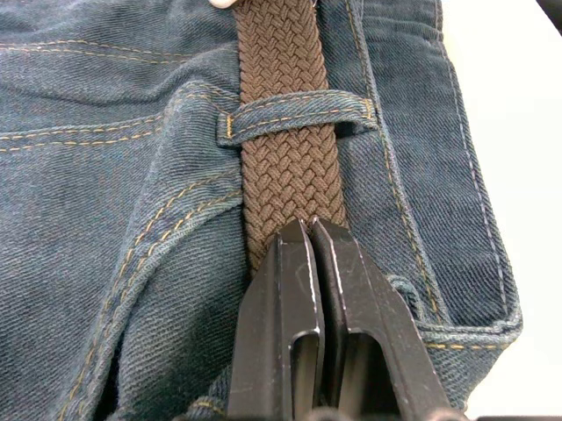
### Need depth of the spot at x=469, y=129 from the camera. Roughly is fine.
11 centimeters.

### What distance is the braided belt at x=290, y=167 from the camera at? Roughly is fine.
10 centimeters.

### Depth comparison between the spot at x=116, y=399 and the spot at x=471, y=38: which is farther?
The spot at x=471, y=38.

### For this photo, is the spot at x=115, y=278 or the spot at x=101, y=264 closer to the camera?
The spot at x=115, y=278.

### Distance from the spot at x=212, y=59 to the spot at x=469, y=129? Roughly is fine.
9 centimeters.

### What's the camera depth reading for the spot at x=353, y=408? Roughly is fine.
6 centimeters.

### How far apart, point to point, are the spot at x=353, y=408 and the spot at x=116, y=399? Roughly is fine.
5 centimeters.

